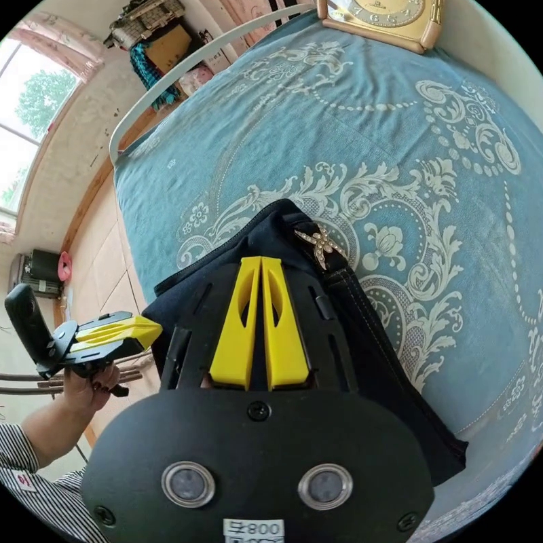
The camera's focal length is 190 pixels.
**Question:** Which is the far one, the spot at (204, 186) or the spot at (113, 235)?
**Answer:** the spot at (113, 235)

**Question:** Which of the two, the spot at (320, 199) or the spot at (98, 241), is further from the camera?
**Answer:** the spot at (98, 241)

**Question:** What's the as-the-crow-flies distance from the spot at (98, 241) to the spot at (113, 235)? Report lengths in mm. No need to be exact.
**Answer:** approximately 461 mm

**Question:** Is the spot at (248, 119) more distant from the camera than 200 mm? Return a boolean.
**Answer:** true

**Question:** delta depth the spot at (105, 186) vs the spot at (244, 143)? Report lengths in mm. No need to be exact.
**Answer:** approximately 1526 mm

